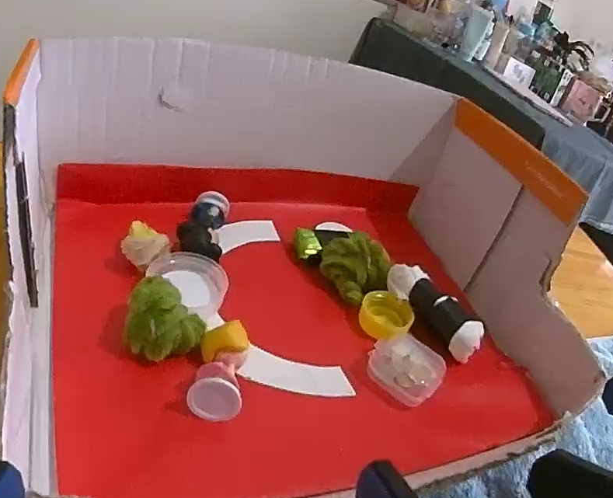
Of the spot at pixel (79,373) and the spot at pixel (123,151), which sits deeper in the scene?
The spot at pixel (123,151).
How far into the scene is the spot at pixel (60,231), counting from the camera?
Around 24.5 centimeters.
Given the spot at pixel (562,85) and the spot at pixel (48,203), return the one closer to the camera.
The spot at pixel (48,203).
Check whether the distance from the camera to the spot at pixel (42,229) exceeds 30 centimeters.
No.
Guess how far the spot at pixel (151,320) is from the lens.
Around 18.6 centimeters.
What's the length of the vector from the spot at pixel (123,151) to the spot at pixel (151,320)?
Around 12.5 centimeters.
